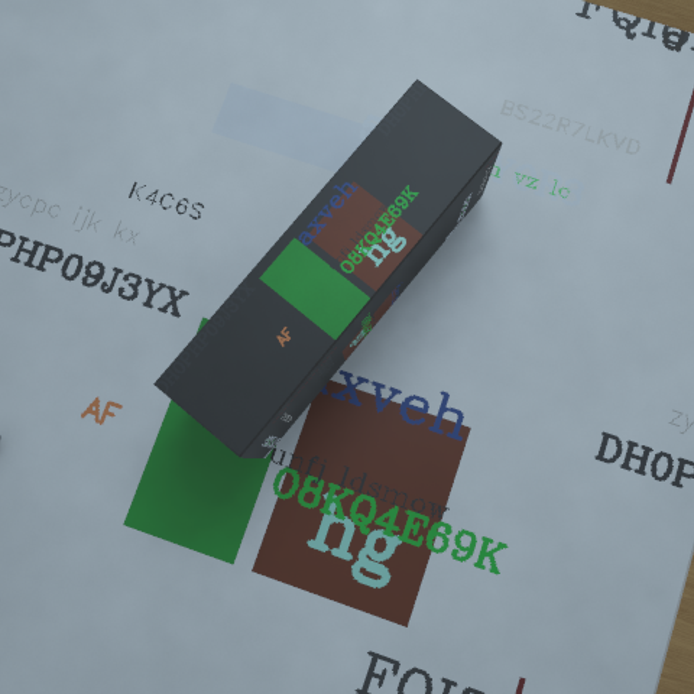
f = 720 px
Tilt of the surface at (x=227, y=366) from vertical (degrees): 90
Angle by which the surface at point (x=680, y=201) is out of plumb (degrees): 90
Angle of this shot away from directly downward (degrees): 9
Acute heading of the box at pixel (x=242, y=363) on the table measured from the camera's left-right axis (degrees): 50
